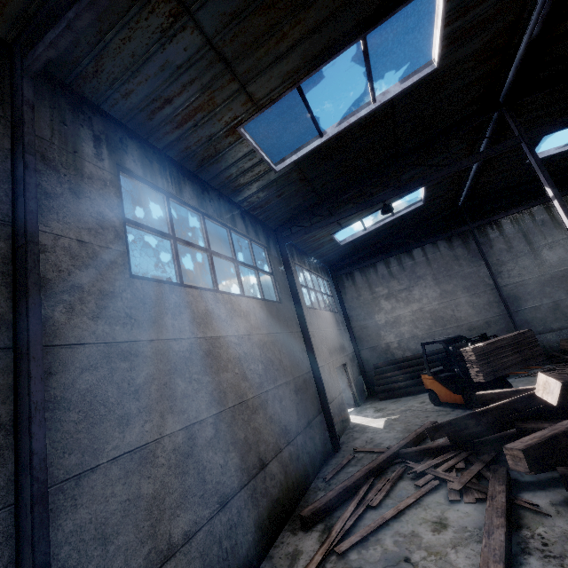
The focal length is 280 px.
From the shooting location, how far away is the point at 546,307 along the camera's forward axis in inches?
540

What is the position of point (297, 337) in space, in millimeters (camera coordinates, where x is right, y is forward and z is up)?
(460, 9500, -1796)

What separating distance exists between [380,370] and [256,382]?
10.4 metres

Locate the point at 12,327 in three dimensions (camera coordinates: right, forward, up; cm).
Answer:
(-268, 280, -42)

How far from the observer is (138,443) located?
140 inches

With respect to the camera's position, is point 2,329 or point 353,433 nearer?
point 2,329

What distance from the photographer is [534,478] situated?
5.07m

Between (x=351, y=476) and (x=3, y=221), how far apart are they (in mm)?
7609

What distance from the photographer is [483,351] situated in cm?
831

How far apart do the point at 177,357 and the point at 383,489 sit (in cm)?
506

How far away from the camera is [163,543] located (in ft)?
11.2

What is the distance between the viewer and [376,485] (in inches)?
241

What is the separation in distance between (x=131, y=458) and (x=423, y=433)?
7.71 metres

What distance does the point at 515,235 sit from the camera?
14609mm

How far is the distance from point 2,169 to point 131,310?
212 cm

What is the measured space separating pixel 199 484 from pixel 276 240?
320 inches

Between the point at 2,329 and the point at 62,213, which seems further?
the point at 62,213

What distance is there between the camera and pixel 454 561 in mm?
3805

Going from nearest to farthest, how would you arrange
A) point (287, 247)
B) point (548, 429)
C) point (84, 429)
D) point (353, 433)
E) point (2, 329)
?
point (2, 329) → point (84, 429) → point (548, 429) → point (353, 433) → point (287, 247)

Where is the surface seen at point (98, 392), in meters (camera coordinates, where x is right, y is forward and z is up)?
(-2.16, 3.32, -1.27)

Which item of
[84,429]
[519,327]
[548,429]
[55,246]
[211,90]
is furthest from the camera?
[519,327]

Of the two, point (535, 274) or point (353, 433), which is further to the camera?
point (535, 274)

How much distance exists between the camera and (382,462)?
682 cm
